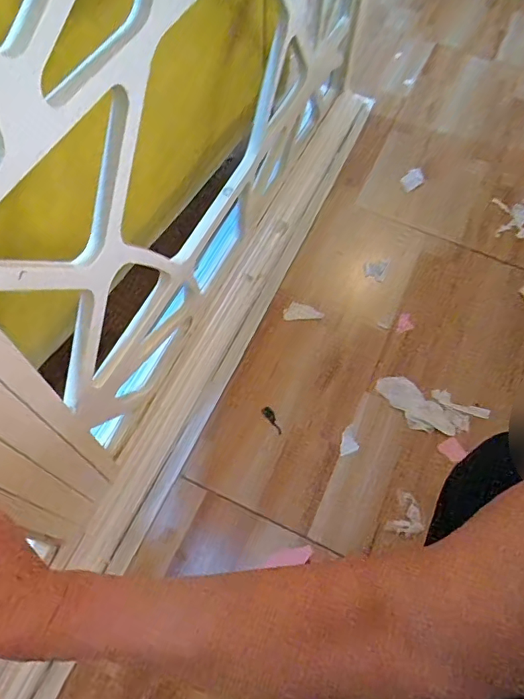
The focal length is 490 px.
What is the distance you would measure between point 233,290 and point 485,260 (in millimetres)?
581

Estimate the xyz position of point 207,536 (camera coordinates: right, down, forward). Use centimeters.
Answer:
(-7.4, 25.2, 65.8)

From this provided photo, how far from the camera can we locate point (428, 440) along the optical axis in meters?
0.763

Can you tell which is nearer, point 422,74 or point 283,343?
point 283,343

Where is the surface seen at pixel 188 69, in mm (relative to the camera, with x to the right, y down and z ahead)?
(-111, -419, 732)

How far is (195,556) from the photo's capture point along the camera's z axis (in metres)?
0.644

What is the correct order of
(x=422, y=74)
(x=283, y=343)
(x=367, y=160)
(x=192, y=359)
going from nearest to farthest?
(x=192, y=359)
(x=283, y=343)
(x=367, y=160)
(x=422, y=74)

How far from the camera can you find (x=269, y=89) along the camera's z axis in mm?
706

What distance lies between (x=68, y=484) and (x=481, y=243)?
93.3 centimetres

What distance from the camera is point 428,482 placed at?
0.727 meters

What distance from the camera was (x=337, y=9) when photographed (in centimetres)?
98.4

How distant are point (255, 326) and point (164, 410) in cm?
22.0

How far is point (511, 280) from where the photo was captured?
107.3cm

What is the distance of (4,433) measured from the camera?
368 mm

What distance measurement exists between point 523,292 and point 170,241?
741 mm

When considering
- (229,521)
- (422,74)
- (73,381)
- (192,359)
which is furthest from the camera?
(422,74)

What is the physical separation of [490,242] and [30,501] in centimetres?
100.2

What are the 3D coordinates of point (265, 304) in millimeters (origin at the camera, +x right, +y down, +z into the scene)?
(6, -77, 826)

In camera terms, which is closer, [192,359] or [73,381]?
[73,381]

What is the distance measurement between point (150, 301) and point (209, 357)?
0.215 metres

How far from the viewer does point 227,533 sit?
0.663 meters

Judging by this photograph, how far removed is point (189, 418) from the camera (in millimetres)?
737

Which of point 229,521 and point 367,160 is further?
point 367,160
